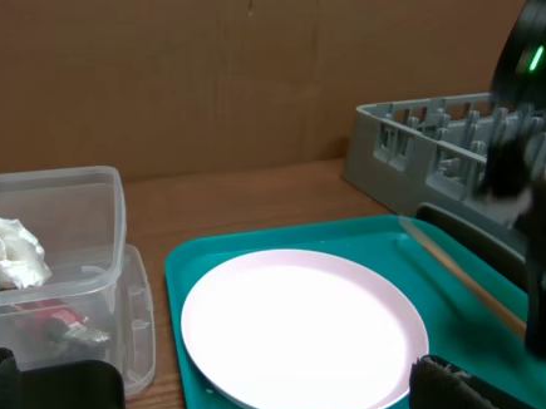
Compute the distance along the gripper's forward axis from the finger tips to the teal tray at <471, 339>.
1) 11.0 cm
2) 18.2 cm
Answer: 2
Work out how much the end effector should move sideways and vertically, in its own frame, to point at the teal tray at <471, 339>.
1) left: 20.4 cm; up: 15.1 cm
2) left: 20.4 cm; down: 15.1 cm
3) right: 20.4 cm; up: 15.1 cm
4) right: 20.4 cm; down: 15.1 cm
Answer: 4
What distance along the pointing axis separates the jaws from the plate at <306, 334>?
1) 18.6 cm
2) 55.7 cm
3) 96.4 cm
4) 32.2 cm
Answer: 1
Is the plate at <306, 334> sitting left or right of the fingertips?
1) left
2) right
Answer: 2
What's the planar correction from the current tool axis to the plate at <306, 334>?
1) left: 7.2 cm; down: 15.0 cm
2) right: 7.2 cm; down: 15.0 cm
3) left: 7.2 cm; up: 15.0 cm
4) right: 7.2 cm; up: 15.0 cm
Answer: 2
